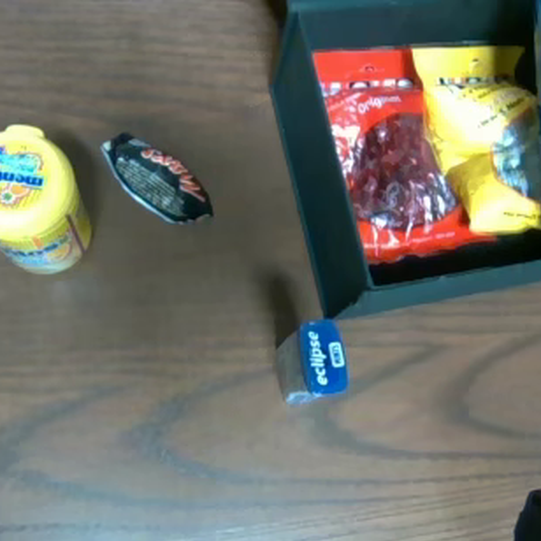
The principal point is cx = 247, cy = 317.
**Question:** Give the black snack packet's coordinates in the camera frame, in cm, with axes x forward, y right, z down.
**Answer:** (37.4, -6.0, -9.1)

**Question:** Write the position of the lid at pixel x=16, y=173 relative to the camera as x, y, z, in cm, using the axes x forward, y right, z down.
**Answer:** (28.3, -11.5, -7.2)

